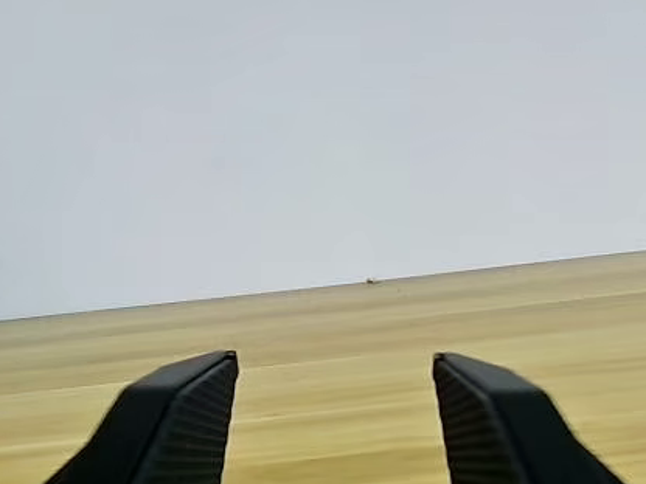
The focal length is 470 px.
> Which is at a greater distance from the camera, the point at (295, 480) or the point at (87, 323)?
The point at (87, 323)
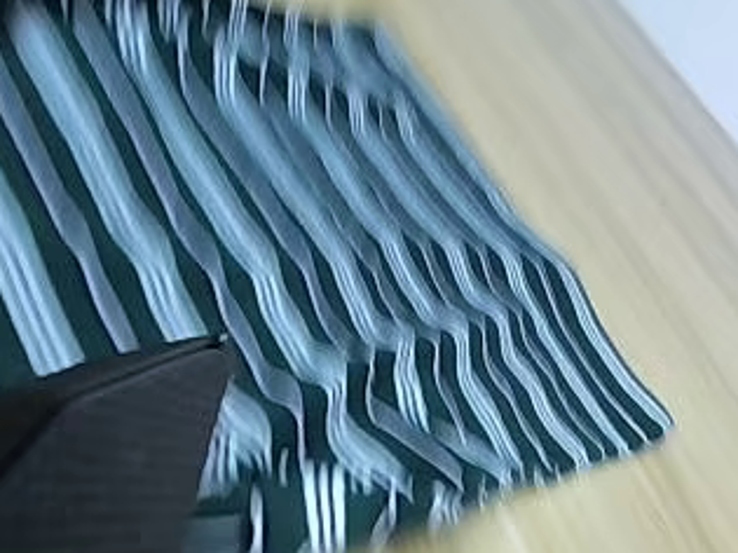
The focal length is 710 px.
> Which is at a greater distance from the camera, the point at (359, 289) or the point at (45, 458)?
The point at (359, 289)
